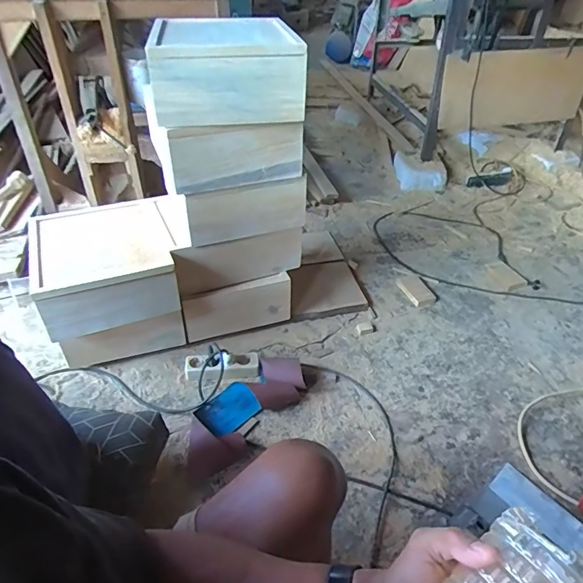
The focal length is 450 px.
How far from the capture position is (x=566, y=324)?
4.368ft

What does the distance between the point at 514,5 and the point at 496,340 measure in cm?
123.3

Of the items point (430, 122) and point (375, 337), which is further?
point (430, 122)

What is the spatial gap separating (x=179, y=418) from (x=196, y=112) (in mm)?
680

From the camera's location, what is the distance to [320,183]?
6.221 feet

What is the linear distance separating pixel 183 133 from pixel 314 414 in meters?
0.69

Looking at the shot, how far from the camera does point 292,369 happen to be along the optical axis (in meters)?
1.16

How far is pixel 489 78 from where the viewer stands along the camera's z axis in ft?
5.75

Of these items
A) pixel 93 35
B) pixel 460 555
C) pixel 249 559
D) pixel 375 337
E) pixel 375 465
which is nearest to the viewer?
pixel 460 555

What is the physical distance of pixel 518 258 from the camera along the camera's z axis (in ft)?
5.18

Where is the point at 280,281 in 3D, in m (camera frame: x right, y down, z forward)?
(-0.030, -0.027, 1.240)

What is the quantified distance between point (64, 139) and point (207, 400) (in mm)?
1372

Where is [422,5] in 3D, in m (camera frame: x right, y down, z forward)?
(0.574, -1.258, 1.992)

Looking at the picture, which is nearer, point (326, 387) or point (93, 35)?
point (326, 387)

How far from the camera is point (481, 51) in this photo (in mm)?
1674

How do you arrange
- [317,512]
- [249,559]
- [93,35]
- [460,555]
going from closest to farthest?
[460,555] < [249,559] < [317,512] < [93,35]

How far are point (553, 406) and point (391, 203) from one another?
1.01 metres

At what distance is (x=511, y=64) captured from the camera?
1.72 metres

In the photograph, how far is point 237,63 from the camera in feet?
2.85

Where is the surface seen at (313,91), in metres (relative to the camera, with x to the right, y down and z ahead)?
(0.128, -1.175, 2.658)

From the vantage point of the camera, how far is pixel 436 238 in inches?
65.40

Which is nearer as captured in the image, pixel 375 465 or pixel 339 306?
pixel 375 465

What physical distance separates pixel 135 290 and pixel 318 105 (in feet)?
6.66
